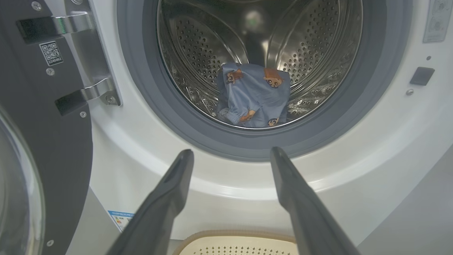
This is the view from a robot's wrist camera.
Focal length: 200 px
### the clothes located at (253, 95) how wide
15.5 cm.

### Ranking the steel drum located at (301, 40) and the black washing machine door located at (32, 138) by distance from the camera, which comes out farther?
The steel drum.

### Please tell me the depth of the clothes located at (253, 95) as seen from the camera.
39.4 cm.

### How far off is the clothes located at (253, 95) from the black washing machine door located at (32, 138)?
32.2 cm.

